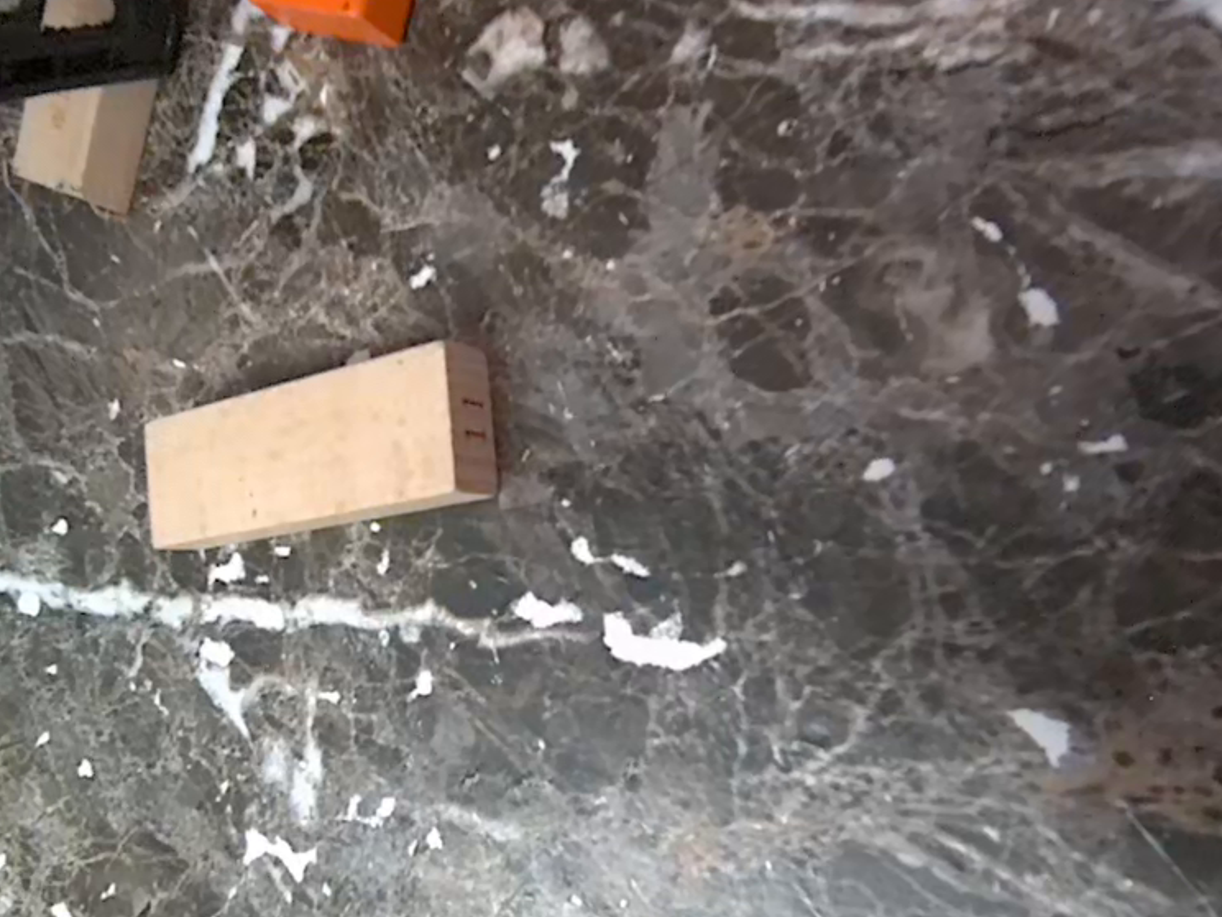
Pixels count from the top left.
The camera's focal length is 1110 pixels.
The loose tan block at (316,446) width? Roughly is fine. 3 cm
